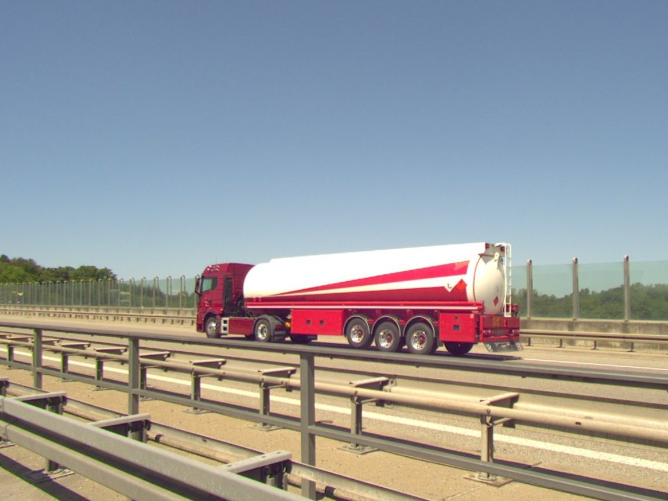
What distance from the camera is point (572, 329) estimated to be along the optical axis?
16088 millimetres

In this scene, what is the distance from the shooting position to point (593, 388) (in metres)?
10.8

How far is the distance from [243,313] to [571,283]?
13.2m

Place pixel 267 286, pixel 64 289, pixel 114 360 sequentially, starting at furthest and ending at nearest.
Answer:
pixel 64 289, pixel 267 286, pixel 114 360

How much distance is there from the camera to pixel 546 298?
15.5m

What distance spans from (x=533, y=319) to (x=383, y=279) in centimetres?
545

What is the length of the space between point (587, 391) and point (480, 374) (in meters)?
3.06

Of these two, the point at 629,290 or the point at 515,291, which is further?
the point at 629,290

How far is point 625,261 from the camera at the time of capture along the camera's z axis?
21.5 m

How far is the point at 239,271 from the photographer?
2454cm

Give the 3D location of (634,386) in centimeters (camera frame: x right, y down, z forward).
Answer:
(608, 267, 1118)

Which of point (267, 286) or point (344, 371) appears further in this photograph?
point (267, 286)

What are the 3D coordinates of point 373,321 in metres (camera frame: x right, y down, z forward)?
(1.32, 2.29, 18.82)

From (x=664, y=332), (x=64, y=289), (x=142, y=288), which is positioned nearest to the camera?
(x=664, y=332)

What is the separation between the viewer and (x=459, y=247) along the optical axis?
17399mm

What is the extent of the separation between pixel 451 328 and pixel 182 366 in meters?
11.3

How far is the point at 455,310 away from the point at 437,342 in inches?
44.8

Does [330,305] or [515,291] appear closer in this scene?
[515,291]

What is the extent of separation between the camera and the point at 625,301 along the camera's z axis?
21267mm

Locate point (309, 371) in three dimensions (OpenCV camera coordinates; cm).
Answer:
(-56, 274, 1322)

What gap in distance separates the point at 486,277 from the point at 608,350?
28.4ft

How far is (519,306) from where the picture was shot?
15442mm

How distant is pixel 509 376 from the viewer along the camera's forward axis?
12934 millimetres
